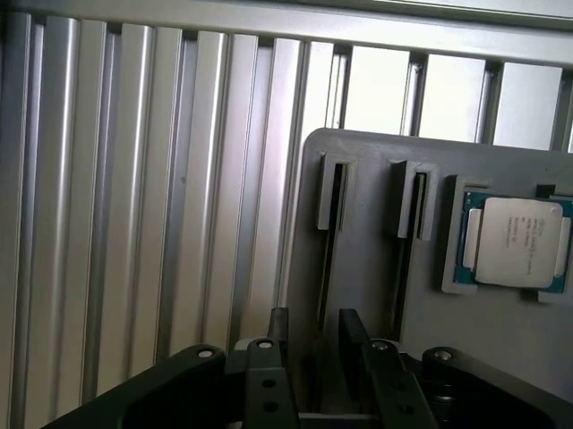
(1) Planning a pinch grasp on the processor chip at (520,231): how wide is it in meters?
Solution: 0.038
